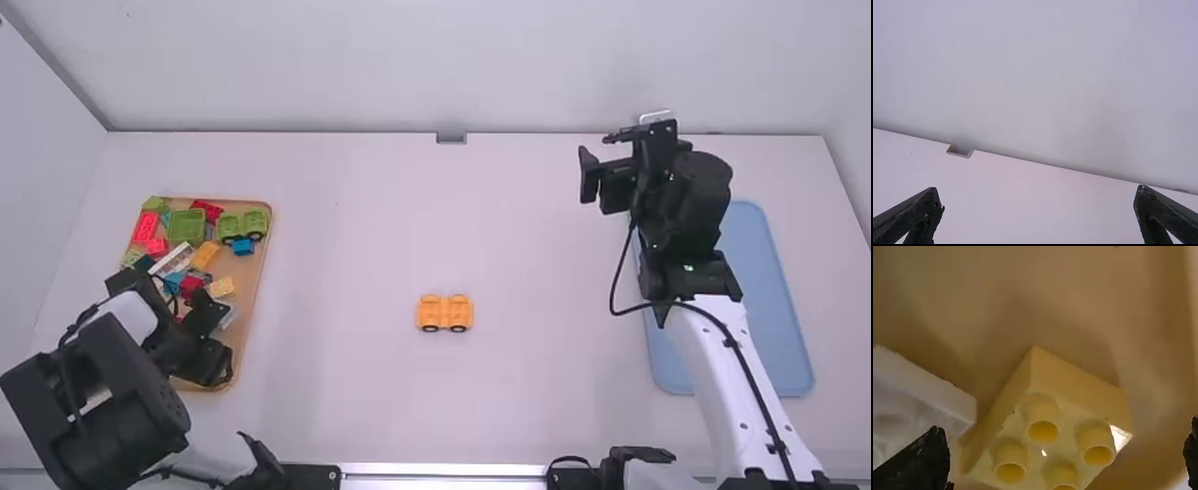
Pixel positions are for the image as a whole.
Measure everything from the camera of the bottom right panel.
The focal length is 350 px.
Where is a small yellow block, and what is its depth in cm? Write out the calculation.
Location: (1068, 432)
Edge pixels: (996, 399), (1096, 476)
Apparent size = √((1096 − 996)² + (476 − 399)²) = 126 px
Real size ≈ 3.6 cm
Depth = focal length × real size / apparent size = 350 × 3.6 / 126 = 10.0 cm
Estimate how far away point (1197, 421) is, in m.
0.101
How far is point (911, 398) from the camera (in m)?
0.089
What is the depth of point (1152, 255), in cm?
9.0
